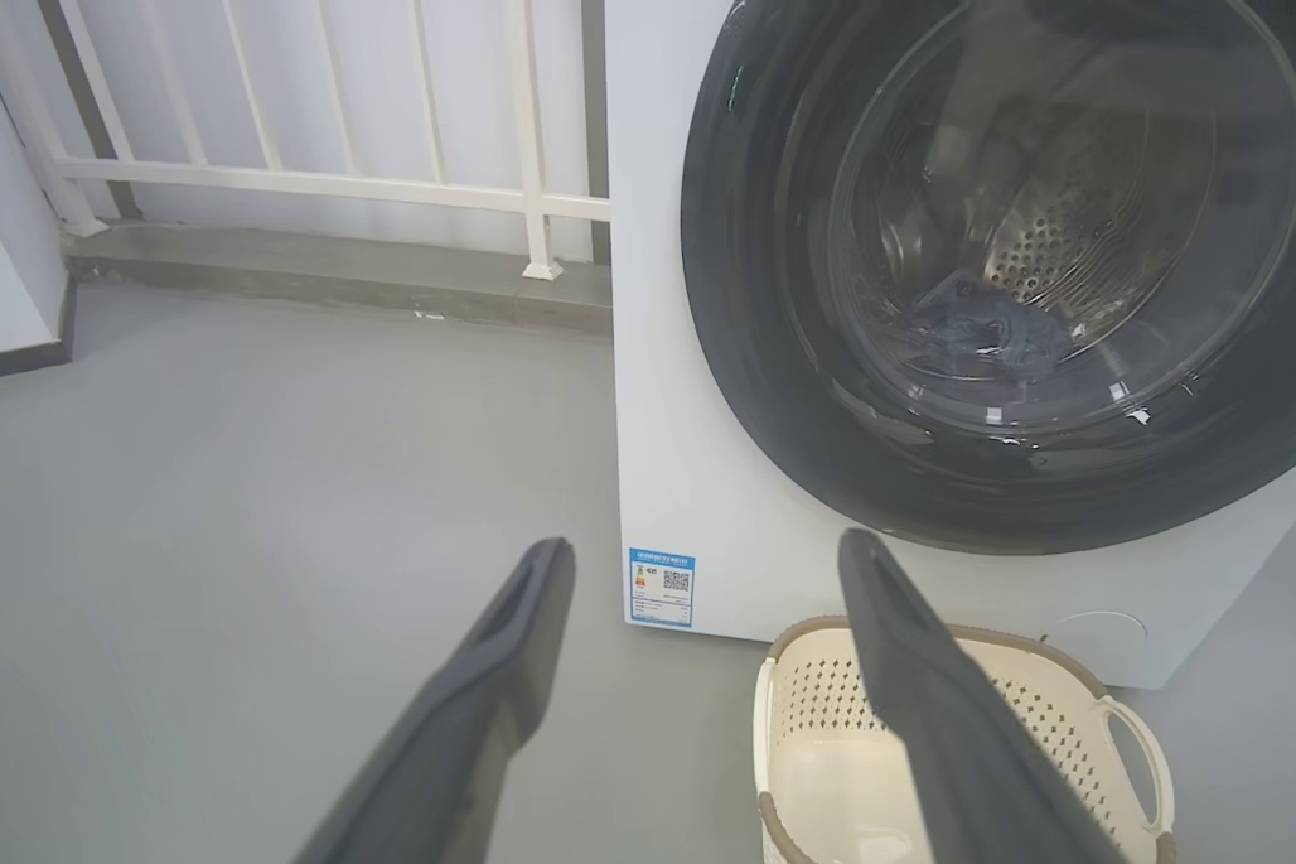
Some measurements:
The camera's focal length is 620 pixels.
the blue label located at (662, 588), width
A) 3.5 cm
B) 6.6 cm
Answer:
B
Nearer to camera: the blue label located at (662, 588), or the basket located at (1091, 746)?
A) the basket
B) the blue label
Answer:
A
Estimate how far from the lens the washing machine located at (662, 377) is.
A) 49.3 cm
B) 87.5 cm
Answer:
A
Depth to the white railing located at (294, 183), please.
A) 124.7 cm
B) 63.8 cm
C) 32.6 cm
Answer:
A
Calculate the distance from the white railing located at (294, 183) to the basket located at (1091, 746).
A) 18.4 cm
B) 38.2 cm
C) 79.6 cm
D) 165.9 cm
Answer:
D
